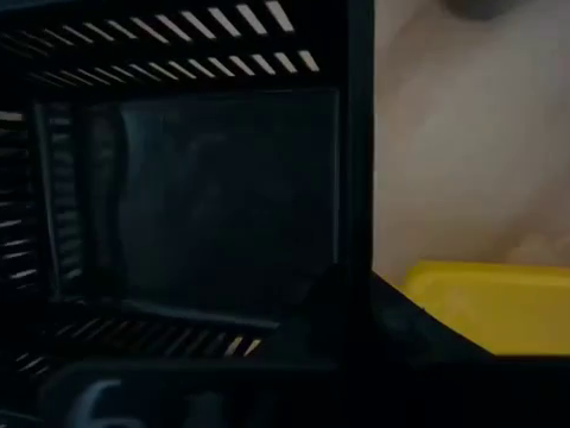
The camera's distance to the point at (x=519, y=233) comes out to 0.226 metres.
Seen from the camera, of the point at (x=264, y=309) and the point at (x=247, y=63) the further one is the point at (x=264, y=309).
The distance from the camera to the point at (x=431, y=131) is 0.228 metres.
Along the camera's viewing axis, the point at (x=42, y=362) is 0.185 metres out.
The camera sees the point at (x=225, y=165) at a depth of 0.201 metres.
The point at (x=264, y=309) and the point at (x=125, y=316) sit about 0.081 metres from each other.
